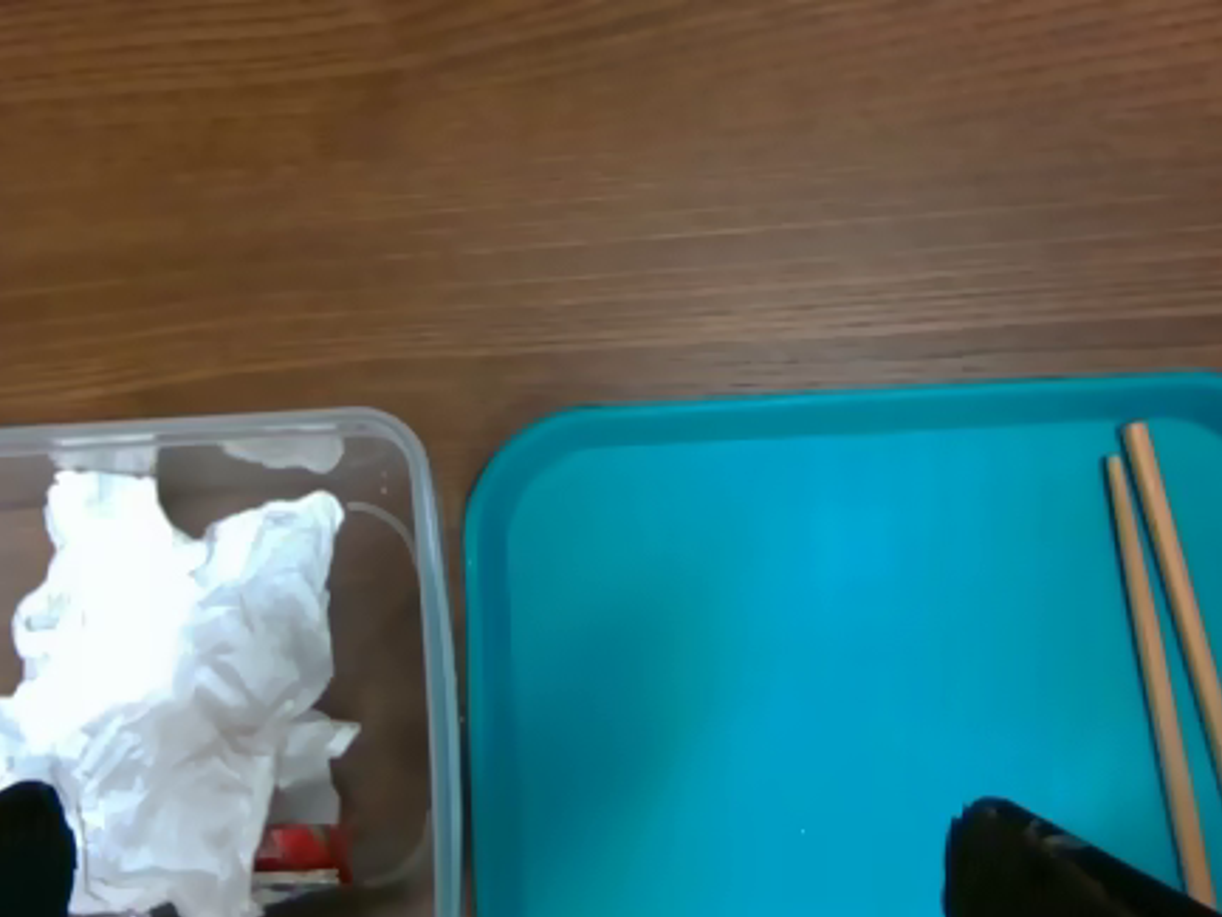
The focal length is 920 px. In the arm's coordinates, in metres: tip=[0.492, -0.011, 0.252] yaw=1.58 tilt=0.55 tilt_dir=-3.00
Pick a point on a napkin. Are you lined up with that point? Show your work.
Napkin: pixel (176, 678)
Spot straight below the gripper: (562, 661)
Error right in the image ≈ -0.135 m
Error up in the image ≈ -0.006 m
Image right, in the arm's axes = (cos(yaw), sin(yaw)) = (cos(1.58), sin(1.58)) = (-0.009, 1.000)
Image up, in the arm's axes = (-sin(yaw), cos(yaw)) = (-1.000, -0.009)
Move = error right × image right + error up × image up = -0.135 × (-0.009, 1.000) + (-0.006) × (-1.000, -0.009) = (0.007, -0.135) m
New position = tip + move = (0.492, -0.011) + (0.007, -0.135) = (0.499, -0.146) m
Length of the move = √(0.007² + (-0.135)²) = 0.135 m
Lined up (within 0.02 m)? 0.135 ≥ 0.02, so no
